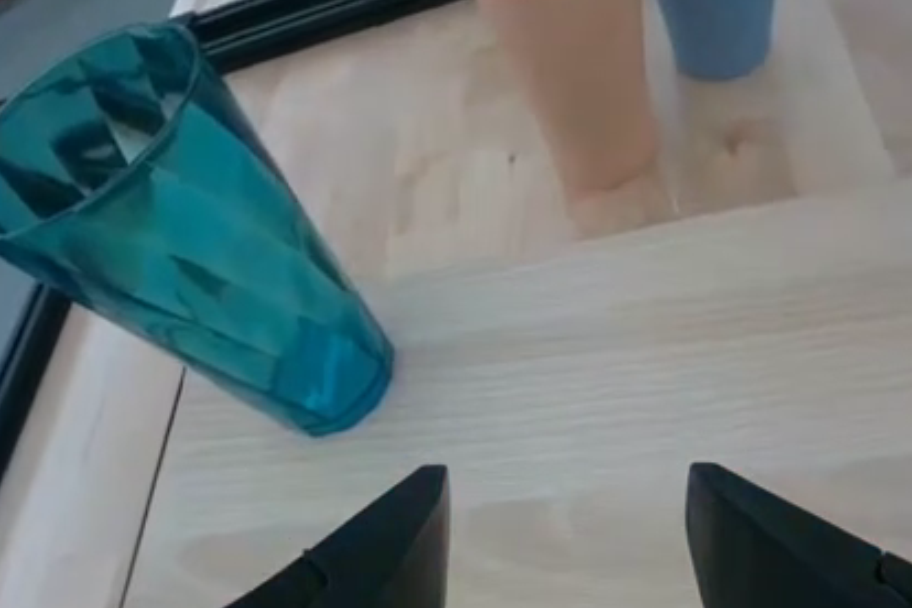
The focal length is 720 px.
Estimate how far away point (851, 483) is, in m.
0.24
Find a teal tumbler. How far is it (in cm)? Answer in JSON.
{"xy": [120, 190], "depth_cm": 18.9}
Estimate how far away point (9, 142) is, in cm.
23.1
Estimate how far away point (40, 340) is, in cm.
49.5
